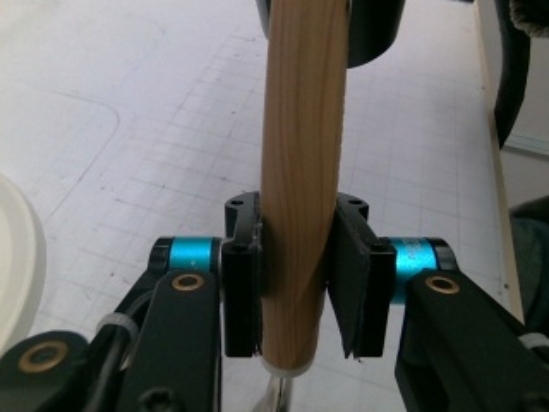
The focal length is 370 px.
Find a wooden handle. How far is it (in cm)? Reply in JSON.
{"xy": [309, 21], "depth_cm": 7.4}
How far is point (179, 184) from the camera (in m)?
0.249
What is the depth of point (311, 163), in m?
0.081
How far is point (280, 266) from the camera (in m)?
0.091
